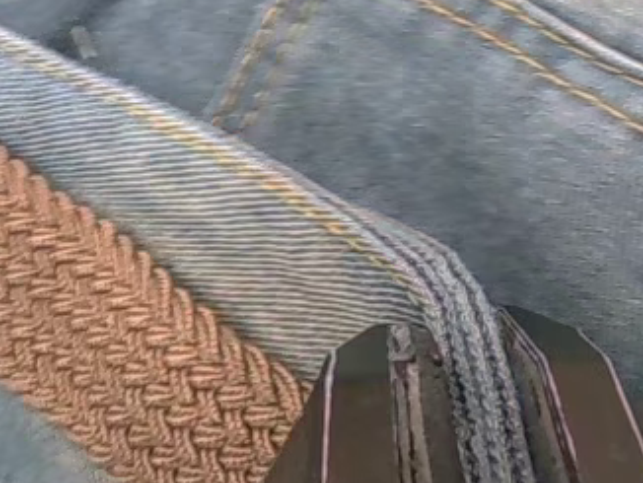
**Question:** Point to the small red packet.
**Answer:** small red packet not found

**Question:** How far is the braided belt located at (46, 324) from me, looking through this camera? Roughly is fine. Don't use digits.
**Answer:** four inches

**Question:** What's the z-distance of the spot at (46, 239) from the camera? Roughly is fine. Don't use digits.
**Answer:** five inches

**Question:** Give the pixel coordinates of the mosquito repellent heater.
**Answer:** not found

